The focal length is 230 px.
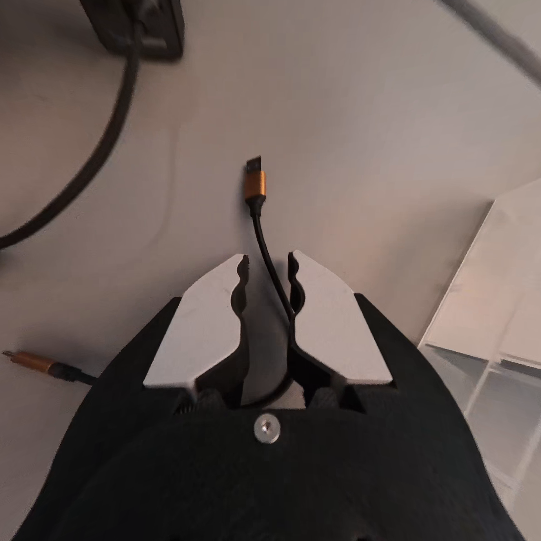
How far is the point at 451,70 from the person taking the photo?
18.8 centimetres

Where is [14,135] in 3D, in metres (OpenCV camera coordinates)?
(-0.157, -0.083, 0.139)

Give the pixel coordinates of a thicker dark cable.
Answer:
(100, 157)

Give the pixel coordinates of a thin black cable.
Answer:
(265, 252)

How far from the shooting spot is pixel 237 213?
154 millimetres

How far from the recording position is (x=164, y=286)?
14.4 cm

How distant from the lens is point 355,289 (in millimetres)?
161

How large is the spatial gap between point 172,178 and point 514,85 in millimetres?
295

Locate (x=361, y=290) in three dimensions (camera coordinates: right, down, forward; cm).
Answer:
(6.5, 1.4, 16.2)

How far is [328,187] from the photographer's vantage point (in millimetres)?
165

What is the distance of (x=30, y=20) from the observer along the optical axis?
0.479 feet

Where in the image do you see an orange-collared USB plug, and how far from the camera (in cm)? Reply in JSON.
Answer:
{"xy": [255, 183], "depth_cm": 14.6}

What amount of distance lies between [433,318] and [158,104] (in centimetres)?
24.5

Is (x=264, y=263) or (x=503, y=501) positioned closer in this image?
(x=503, y=501)

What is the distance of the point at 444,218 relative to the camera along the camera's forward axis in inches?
6.91

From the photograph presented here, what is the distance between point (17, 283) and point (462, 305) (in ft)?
0.90

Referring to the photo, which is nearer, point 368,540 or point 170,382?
point 368,540

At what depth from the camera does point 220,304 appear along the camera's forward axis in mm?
91

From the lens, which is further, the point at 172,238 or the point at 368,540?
the point at 172,238

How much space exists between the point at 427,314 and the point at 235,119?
19.7cm
